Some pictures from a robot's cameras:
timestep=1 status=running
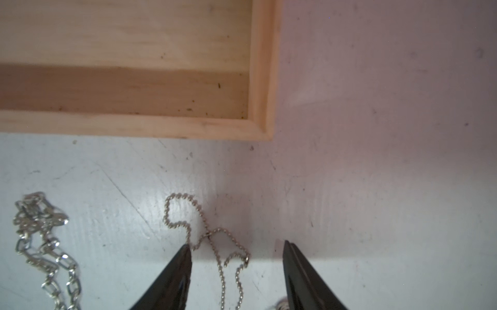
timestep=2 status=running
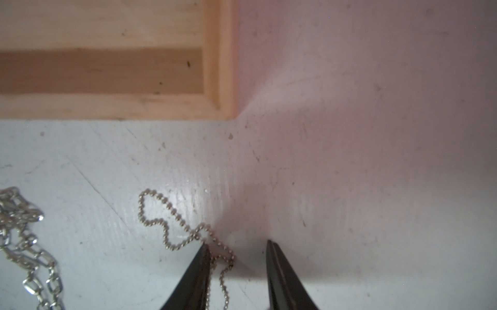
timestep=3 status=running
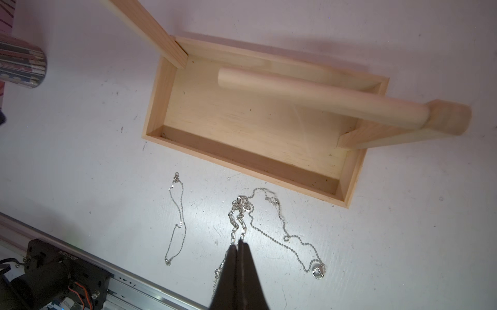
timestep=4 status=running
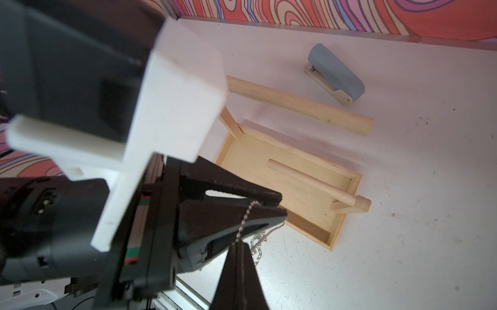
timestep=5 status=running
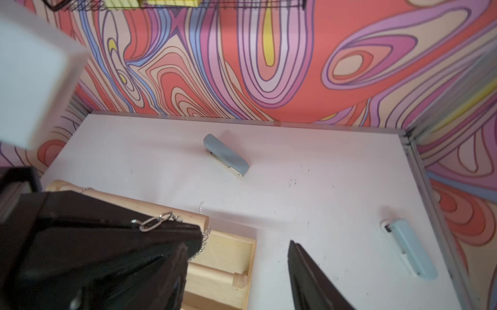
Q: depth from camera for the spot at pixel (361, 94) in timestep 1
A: 0.097 m
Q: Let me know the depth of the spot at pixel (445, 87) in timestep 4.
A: 0.373 m
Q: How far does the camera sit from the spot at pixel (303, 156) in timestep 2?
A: 0.089 m
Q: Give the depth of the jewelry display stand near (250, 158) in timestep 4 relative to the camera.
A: 0.454 m
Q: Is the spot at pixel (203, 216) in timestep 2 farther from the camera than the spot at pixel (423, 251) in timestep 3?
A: No
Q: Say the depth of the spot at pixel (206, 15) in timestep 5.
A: 0.401 m
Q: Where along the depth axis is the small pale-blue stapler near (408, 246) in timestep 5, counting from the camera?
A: 0.348 m
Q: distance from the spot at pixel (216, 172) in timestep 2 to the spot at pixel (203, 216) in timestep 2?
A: 0.026 m
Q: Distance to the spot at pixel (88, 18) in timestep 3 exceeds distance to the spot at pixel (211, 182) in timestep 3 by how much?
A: 0.045 m
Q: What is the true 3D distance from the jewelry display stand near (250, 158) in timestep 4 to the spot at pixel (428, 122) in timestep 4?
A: 0.387 m
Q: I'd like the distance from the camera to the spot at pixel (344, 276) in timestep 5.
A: 0.369 m
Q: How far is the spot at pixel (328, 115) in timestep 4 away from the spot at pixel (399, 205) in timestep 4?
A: 0.306 m
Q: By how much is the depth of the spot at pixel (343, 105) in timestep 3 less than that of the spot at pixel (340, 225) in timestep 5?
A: 0.304 m
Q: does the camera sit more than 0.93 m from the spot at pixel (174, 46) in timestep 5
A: No
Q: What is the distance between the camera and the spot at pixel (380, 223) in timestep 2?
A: 0.094 m
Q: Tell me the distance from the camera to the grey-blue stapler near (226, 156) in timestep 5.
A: 0.484 m
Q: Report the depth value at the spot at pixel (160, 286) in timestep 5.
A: 0.066 m
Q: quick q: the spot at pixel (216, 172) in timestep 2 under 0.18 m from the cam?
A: Yes
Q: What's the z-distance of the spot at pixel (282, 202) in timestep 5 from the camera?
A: 0.459 m
